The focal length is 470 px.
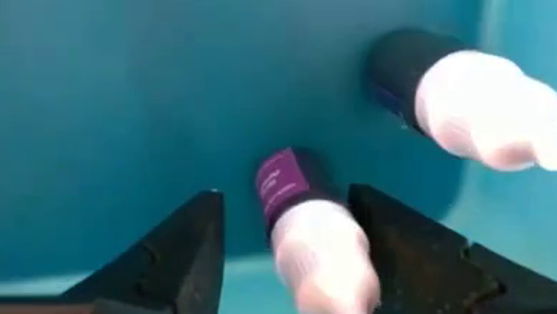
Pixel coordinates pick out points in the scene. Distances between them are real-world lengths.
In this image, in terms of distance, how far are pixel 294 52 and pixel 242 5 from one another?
1.6cm

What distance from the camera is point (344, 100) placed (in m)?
0.110

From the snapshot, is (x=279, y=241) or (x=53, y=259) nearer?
(x=279, y=241)

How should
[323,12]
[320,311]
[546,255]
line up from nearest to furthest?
[320,311]
[323,12]
[546,255]

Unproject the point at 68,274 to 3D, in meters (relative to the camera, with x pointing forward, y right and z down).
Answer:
(0.115, -0.053, 0.029)

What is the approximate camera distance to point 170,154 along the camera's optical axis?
0.350 feet

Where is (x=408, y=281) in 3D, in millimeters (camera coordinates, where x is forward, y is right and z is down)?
(80, 21, 20)

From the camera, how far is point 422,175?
124 mm

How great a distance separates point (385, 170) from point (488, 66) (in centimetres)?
4.4

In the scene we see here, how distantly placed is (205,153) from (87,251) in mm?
39

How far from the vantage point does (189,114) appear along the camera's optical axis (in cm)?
10.4

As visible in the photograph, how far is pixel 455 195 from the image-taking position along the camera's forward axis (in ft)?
0.425

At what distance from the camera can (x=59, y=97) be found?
0.315 ft

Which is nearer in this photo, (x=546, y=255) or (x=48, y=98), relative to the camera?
(x=48, y=98)

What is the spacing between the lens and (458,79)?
3.25 inches

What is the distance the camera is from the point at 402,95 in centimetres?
9.3

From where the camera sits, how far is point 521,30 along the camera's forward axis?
115mm

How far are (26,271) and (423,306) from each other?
0.303ft

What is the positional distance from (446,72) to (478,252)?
3.1 centimetres

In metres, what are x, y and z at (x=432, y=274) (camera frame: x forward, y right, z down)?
(0.073, 0.023, 0.017)

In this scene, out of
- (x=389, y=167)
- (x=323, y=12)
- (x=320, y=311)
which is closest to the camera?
(x=320, y=311)

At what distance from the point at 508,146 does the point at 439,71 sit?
0.020 metres

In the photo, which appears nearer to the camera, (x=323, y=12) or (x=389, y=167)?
(x=323, y=12)
